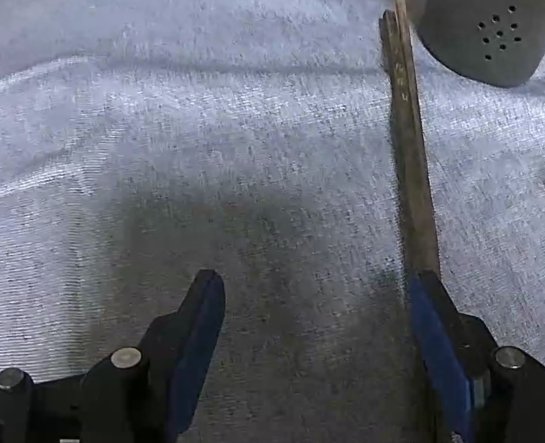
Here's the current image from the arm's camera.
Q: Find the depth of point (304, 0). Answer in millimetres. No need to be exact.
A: 213 millimetres
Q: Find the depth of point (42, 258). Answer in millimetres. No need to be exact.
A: 145 millimetres
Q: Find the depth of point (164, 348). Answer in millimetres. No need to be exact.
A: 85 millimetres
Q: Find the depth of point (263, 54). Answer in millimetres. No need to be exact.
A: 192 millimetres
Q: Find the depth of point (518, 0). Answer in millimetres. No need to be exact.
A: 135 millimetres
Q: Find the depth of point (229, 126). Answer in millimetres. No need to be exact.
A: 170 millimetres
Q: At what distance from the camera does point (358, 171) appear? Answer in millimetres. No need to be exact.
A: 160 millimetres
